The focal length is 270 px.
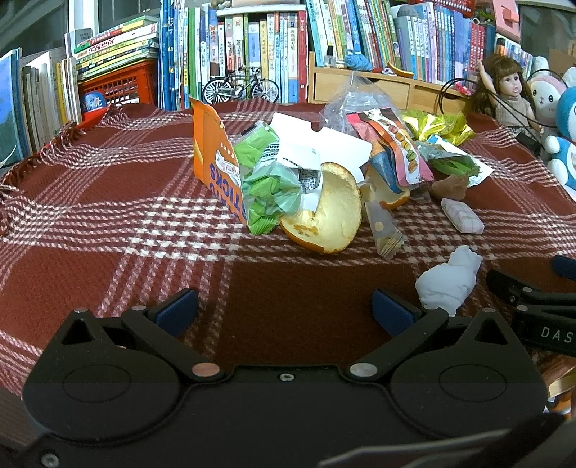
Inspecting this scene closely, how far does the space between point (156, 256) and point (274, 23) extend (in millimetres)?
581

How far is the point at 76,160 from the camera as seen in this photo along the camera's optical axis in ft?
1.017

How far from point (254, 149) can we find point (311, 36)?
0.498 meters

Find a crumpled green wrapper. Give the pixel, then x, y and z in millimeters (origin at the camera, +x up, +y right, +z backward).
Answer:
(270,191), at (22, -10, -163)

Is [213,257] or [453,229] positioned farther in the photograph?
[453,229]

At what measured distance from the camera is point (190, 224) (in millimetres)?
201

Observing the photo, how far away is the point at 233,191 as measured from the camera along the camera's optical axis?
193mm

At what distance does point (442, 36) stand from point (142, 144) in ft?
2.381

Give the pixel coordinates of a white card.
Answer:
(324, 140)

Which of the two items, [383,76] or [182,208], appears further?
[383,76]

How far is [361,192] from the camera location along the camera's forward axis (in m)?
0.183

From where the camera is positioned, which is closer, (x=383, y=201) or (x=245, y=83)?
(x=383, y=201)

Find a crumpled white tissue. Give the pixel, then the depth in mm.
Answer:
(448, 281), 127 mm

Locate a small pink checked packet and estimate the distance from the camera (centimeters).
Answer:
(463, 215), 19.5 centimeters

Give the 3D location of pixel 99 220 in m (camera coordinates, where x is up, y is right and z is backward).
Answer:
(0.006, -0.173, -0.205)

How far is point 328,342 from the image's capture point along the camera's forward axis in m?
0.130

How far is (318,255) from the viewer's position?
179mm

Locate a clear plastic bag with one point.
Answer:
[346,101]

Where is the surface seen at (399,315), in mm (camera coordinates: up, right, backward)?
(-39, 50, -107)

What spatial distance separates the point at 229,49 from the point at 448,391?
677mm

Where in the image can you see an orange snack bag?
(212,151)

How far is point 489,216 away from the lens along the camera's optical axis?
21.9 centimetres

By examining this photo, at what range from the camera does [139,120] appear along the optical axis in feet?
1.496
